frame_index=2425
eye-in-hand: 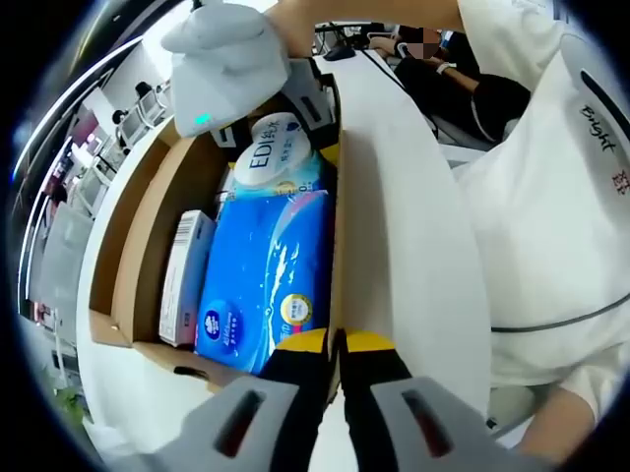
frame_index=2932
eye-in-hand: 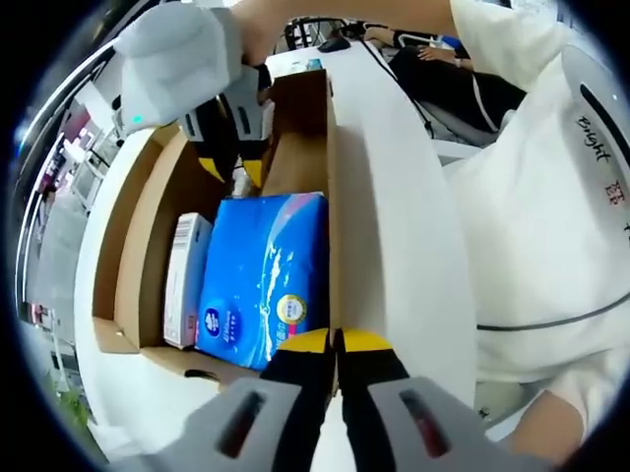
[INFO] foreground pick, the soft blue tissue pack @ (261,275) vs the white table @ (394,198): The soft blue tissue pack.
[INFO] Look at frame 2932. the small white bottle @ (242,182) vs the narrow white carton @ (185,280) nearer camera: The narrow white carton.
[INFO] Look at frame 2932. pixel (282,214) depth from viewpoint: 15.5 centimeters.
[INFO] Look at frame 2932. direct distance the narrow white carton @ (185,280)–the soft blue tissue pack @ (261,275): 7.4 centimeters.
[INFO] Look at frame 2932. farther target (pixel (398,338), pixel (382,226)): Pixel (382,226).
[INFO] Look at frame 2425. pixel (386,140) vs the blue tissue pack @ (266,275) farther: Pixel (386,140).
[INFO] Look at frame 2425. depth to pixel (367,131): 25.9 centimeters.
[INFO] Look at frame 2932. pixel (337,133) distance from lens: 26.1 centimeters.
